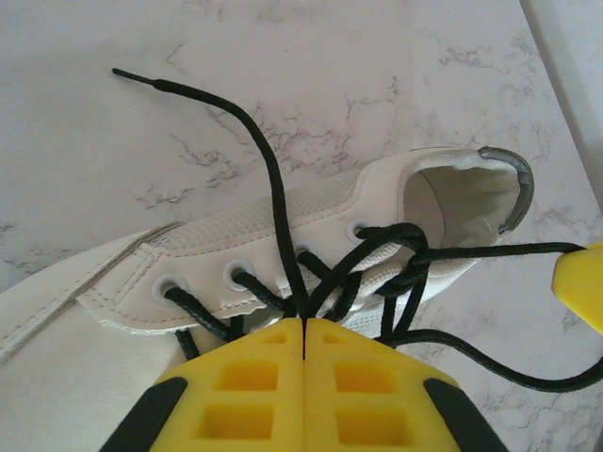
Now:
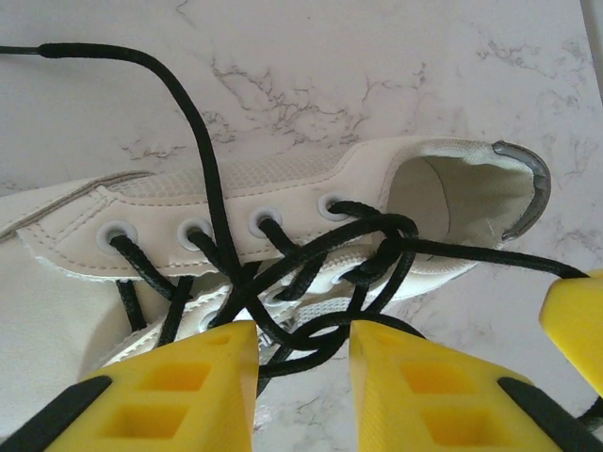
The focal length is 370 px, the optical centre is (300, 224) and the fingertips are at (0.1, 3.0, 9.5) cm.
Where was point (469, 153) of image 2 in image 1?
[459, 160]
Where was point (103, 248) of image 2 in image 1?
[160, 302]
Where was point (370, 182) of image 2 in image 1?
[387, 204]
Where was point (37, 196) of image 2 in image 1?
[82, 261]
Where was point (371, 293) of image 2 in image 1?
[400, 302]
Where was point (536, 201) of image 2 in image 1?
[523, 195]
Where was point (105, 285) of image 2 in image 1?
[166, 337]
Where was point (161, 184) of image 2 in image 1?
[198, 232]
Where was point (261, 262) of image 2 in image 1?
[306, 291]
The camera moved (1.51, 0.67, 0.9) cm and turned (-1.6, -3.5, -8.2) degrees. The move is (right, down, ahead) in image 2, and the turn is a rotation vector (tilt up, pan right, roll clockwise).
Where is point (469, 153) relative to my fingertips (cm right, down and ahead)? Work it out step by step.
In image 1: (459, 160)
Lens distortion: small
With the camera's turn undone = (459, 160) rotated by (1.6, 3.5, 8.2) degrees = (496, 173)
Parallax in x = 496 − 469 = 27 px
Pixels from centre = 496 − 300 = 196 px
Depth = (focal length × move right − pixels from centre × move ahead) / parallax = (370 × 1.51 − 196 × 0.9) / 27 = (558.7 − 176.4) / 27 = 382.3 / 27 = 14.2 cm
Right of the camera = (x − centre x) × depth / focal length = (469 − 300) × 14.2 / 370 = 6.5 cm
Down from the camera = (y − centre y) × depth / focal length = (153 − 224) × 14.2 / 370 = -2.7 cm
From the fingertips = (right, down, depth) − fingertips = (6.5, -2.7, 14.2) − (0.1, 3.0, 9.5) = (6.4, -5.7, 4.7) cm
Between the fingers? no
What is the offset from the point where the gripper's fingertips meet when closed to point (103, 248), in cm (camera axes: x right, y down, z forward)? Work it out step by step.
In image 1: (160, 302)
Lens distortion: small
With the camera's turn undone = (160, 302) rotated by (1.6, 3.5, 8.2) degrees = (177, 271)
Parallax in x = 177 − 103 = 74 px
Pixels from centre = 177 − 300 = -123 px
Depth = (focal length × move right − pixels from centre × move ahead) / parallax = (370 × 1.51 − (-123) × 0.9) / 74 = (558.7 − (-110.7)) / 74 = 669.4 / 74 = 9.0 cm
Right of the camera = (x − centre x) × depth / focal length = (103 − 300) × 9.0 / 370 = -4.8 cm
Down from the camera = (y − centre y) × depth / focal length = (248 − 224) × 9.0 / 370 = 0.6 cm
From the fingertips = (right, down, depth) − fingertips = (-4.8, 0.6, 9.0) − (0.1, 3.0, 9.5) = (-4.9, -2.4, -0.5) cm
Between the fingers? no
